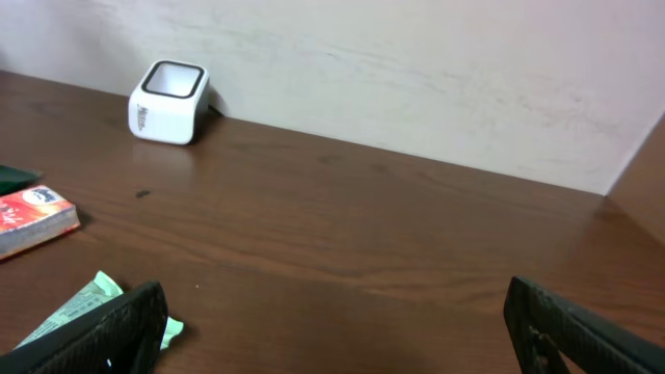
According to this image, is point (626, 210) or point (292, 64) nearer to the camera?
point (292, 64)

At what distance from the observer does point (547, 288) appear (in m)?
0.38

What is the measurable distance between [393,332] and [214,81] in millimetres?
492

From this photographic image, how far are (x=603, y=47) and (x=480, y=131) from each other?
21.5 cm

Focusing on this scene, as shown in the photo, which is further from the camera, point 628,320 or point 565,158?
point 565,158

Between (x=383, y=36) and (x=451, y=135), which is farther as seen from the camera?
(x=451, y=135)

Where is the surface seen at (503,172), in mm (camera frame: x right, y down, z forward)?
(332, -24, 640)

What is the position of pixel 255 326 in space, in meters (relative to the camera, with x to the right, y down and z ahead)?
(-0.059, 0.112, 0.267)

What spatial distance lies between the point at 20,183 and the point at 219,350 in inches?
11.27

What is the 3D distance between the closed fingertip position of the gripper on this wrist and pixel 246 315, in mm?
204

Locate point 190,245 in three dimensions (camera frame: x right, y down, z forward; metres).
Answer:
(-0.134, 0.058, 0.325)

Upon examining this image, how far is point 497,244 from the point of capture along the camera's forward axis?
1.426ft

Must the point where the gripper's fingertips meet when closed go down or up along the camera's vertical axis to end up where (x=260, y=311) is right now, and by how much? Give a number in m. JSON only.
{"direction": "down", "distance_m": 0.070}

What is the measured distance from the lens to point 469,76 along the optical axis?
0.55 metres

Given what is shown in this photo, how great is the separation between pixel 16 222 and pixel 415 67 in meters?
0.53

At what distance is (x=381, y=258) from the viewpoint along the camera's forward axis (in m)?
0.37

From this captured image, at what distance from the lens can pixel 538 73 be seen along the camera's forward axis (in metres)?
0.55

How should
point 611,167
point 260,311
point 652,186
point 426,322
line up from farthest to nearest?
point 611,167 > point 652,186 > point 426,322 > point 260,311

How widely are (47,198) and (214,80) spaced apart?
344mm

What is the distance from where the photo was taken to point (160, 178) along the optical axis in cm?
41.0

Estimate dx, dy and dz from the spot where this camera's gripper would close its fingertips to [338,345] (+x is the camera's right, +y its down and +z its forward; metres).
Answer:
(0.007, 0.092, 0.172)

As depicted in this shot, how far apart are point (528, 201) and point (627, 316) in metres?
0.23

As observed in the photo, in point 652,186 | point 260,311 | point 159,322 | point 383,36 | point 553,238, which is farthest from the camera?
point 652,186

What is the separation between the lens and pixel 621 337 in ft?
0.21

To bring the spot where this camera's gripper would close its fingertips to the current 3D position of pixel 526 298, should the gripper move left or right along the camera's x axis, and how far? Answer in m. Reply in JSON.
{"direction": "right", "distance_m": 0.050}

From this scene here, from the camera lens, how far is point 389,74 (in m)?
0.56

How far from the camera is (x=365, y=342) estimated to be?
275 mm
